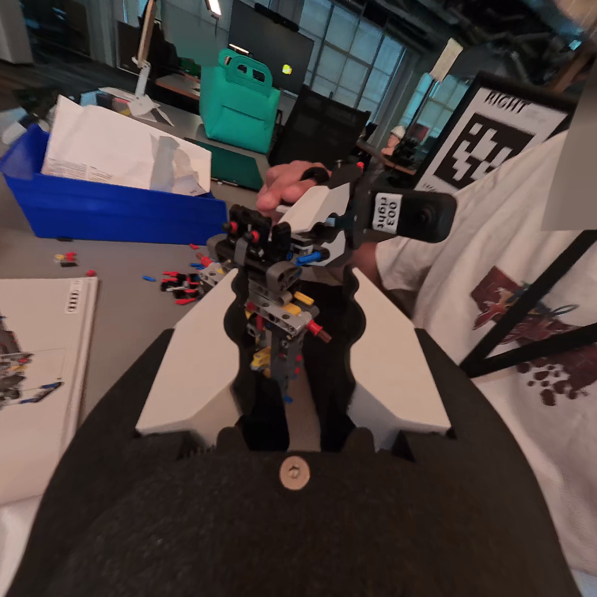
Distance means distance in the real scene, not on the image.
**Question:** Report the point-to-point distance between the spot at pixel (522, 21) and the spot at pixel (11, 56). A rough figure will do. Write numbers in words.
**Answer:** twenty-three feet

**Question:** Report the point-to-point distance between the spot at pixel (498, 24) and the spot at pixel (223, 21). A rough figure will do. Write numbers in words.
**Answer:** sixteen feet

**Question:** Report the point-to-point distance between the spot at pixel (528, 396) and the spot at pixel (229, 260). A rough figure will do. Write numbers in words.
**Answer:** one foot

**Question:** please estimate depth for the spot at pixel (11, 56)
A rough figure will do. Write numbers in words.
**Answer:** ten feet

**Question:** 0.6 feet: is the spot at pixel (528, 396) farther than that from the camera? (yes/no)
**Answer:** yes

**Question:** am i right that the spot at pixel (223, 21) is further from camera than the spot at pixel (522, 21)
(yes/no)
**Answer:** yes

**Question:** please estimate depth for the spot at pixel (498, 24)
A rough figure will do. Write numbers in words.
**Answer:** thirteen feet

